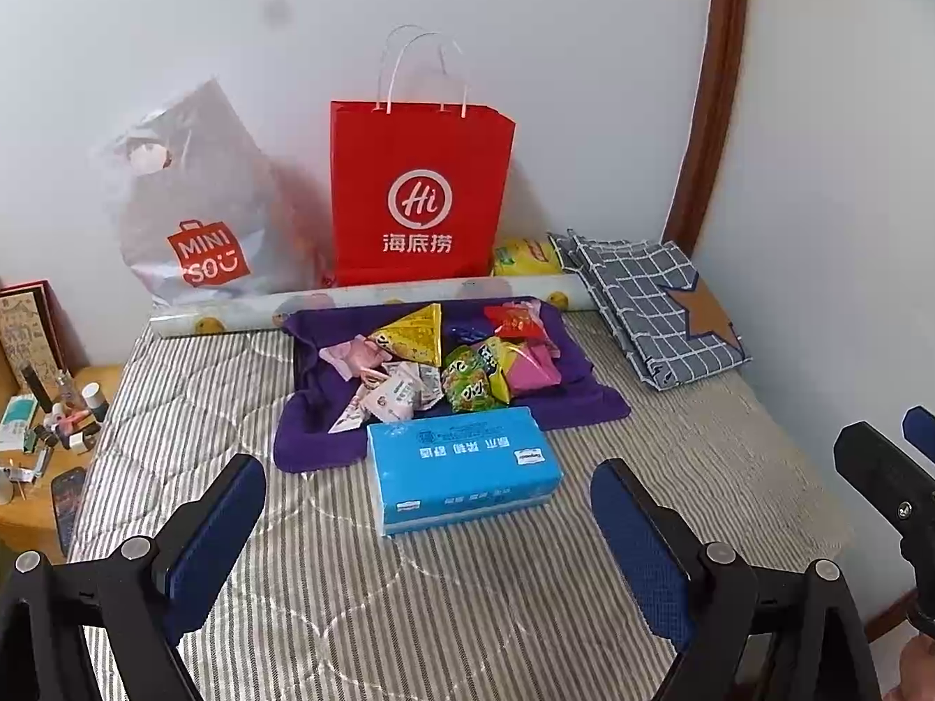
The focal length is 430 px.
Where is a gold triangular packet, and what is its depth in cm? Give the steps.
Pixel: (414, 333)
Opposite edges: (370, 335), (441, 335)
Span in pixels = 441 - 370 = 71 px
Physical span ≈ 7.9 cm
Depth = focal length * physical span / span in pixels = 430 * 7.9 / 71 = 47.8 cm
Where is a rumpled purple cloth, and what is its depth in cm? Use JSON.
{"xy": [588, 405], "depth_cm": 44.6}
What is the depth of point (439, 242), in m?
0.586
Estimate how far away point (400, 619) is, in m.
0.283
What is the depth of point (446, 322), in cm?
57.3
